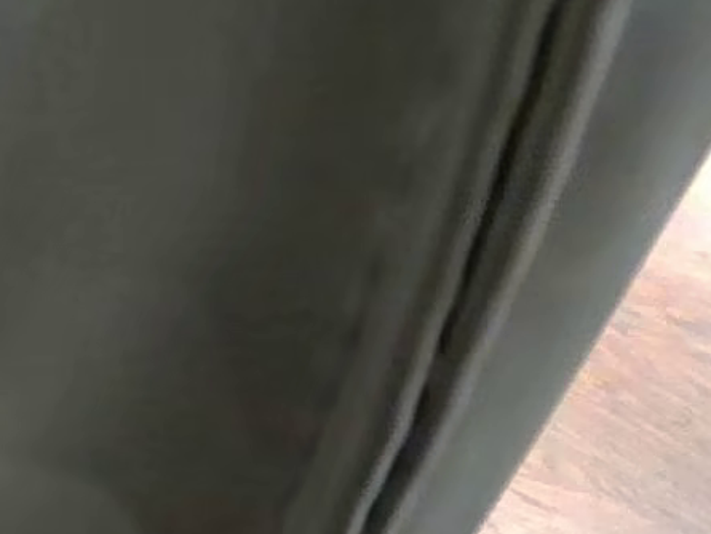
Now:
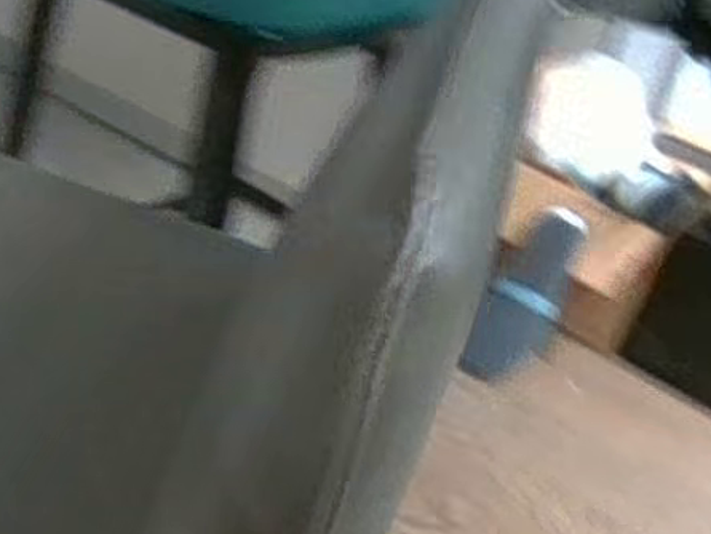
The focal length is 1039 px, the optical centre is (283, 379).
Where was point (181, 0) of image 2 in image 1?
out of view
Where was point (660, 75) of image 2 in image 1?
out of view
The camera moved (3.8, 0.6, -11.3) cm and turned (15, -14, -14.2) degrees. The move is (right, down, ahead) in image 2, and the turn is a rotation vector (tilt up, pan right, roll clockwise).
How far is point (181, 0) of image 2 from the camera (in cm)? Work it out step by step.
In image 1: out of view, so can't triangulate
Depth by eye ≈ 92.7 cm
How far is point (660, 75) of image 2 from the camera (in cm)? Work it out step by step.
In image 1: out of view, so can't triangulate
Depth by eye ≈ 181.6 cm
